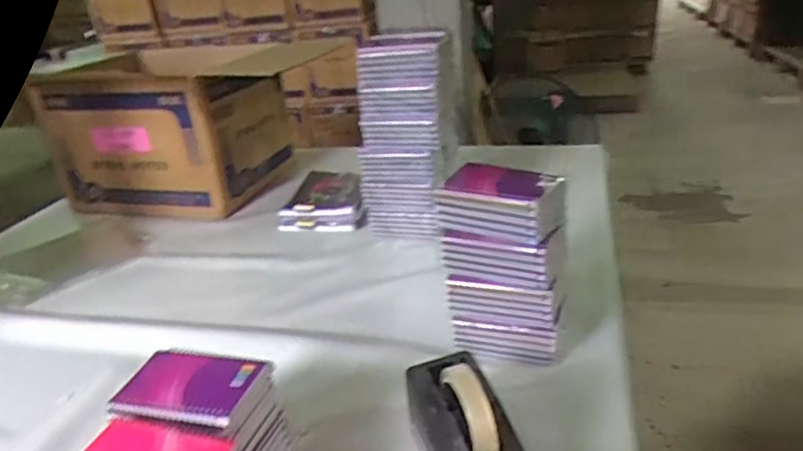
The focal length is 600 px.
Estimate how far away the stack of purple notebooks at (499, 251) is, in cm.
73.5
